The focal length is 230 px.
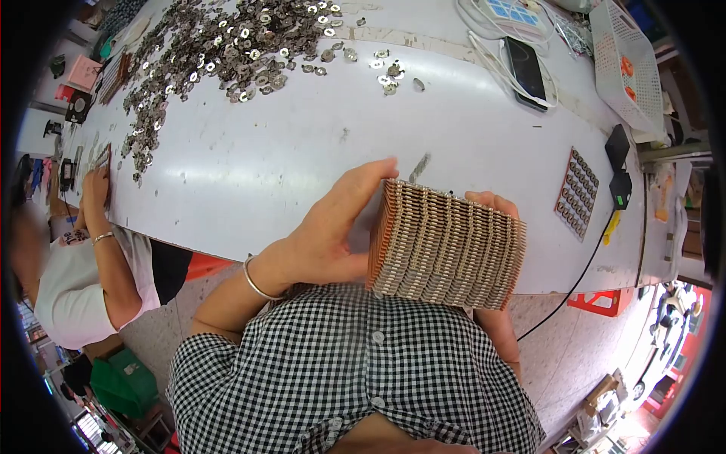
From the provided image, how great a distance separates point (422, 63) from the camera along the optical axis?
29.4 centimetres

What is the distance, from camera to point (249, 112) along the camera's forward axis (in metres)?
0.30

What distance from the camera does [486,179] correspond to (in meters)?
0.30

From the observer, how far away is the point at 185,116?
0.984ft

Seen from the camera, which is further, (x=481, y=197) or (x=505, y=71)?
(x=505, y=71)

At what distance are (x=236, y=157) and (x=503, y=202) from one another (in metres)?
0.35

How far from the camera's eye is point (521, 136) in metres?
0.29

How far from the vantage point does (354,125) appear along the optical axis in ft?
0.98

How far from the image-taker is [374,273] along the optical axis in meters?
0.16

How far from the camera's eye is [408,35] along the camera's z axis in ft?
0.95

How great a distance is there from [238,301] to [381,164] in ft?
0.75

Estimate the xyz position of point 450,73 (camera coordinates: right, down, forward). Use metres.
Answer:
(0.133, -0.235, 0.294)

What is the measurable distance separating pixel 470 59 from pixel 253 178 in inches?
15.67

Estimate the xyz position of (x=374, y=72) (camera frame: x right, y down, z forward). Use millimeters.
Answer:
(14, -224, 294)

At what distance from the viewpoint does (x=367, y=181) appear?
191 millimetres

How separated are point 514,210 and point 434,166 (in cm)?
14.3

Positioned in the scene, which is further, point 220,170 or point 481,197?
point 220,170

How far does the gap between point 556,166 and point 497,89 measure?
171 millimetres

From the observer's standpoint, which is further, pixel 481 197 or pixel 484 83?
pixel 484 83

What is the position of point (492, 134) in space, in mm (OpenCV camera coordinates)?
(191, -132, 295)

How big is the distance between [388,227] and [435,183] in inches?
6.94
